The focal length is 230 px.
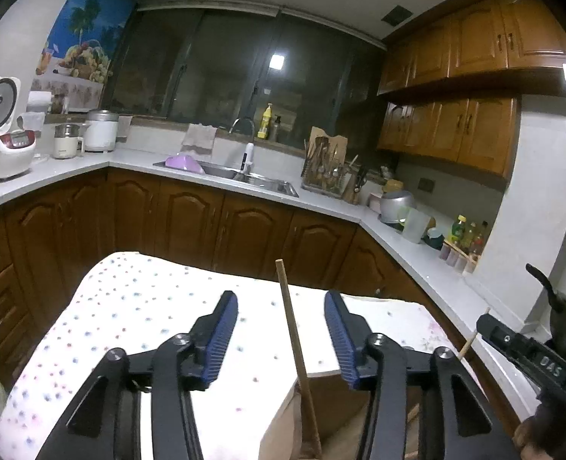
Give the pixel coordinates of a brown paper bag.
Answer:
(274, 441)

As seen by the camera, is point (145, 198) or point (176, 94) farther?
point (176, 94)

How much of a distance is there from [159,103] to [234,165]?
873 mm

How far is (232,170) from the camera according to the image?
4.970ft

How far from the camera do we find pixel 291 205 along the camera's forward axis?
1.166 m

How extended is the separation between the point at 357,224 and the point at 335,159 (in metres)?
0.507

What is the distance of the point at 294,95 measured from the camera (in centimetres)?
160.1

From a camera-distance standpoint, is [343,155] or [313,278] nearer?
[313,278]

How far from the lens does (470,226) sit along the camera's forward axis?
940mm

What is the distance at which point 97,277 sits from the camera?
0.323 m

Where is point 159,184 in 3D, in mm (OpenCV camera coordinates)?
(-625, -232, 1059)

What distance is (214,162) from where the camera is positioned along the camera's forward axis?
1.554m

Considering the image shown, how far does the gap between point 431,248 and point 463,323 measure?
2.448ft

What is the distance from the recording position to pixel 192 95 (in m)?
1.523

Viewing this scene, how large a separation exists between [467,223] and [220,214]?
131.2cm

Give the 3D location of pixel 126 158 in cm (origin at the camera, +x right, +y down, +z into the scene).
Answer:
(-92.3, -42.8, 111.8)

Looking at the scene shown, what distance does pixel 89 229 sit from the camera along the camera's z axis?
3.082ft

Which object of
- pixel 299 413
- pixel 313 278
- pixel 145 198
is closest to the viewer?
pixel 299 413
